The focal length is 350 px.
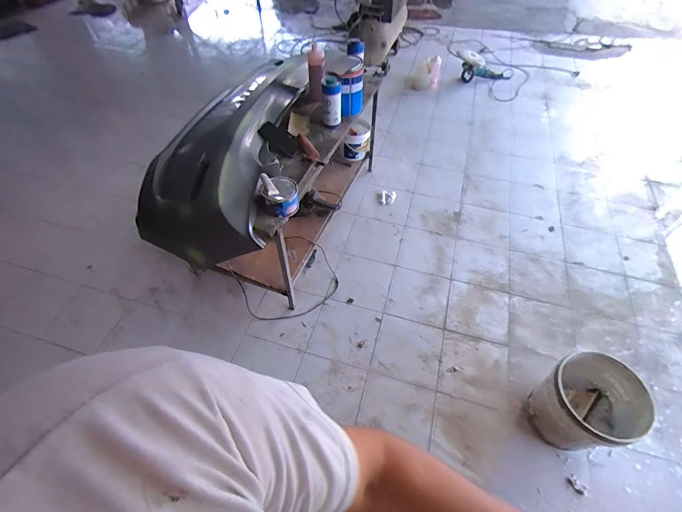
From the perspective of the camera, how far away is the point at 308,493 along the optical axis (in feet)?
0.83

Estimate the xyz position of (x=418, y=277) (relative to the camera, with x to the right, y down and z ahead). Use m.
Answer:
(0.412, 0.114, 1.844)

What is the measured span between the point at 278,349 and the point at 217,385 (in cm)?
146.1

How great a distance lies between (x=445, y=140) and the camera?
8.344 feet

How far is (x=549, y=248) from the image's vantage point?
76.50 inches

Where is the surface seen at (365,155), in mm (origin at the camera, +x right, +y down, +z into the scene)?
(157, -633, 2185)

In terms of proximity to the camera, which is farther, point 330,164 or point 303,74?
point 330,164

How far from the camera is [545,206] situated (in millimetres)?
2137

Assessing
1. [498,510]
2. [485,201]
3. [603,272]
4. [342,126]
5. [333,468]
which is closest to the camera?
[333,468]

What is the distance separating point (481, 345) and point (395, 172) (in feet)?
4.18

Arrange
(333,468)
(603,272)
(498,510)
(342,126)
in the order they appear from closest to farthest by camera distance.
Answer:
(333,468), (498,510), (342,126), (603,272)

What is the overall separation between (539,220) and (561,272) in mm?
379

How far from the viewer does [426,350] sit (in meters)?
1.60

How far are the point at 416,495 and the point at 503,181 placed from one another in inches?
88.72

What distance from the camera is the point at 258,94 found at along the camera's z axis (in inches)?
60.07

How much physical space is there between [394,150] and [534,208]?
0.99m

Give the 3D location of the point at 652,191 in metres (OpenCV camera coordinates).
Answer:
(1.982, -0.410, 2.208)

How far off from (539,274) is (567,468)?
36.12 inches

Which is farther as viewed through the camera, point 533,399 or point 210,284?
point 210,284

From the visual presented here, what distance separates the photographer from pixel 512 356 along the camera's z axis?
1.58 metres

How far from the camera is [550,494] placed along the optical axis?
4.165ft

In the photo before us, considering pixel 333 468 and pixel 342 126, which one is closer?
pixel 333 468

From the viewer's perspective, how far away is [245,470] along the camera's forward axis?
7.45 inches
